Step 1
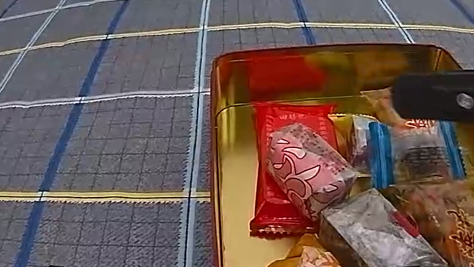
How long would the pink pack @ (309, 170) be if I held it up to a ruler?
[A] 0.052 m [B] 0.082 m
[A] 0.052 m
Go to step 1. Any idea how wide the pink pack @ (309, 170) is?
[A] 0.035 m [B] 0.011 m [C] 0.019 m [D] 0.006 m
[A] 0.035 m
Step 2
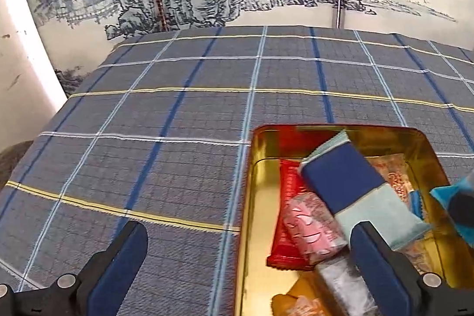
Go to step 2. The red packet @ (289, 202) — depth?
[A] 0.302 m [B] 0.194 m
[B] 0.194 m
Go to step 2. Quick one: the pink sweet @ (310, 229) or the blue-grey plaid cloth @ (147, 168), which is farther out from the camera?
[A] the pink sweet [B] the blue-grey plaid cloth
[B] the blue-grey plaid cloth
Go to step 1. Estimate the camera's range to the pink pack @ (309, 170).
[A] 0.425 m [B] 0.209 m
[B] 0.209 m
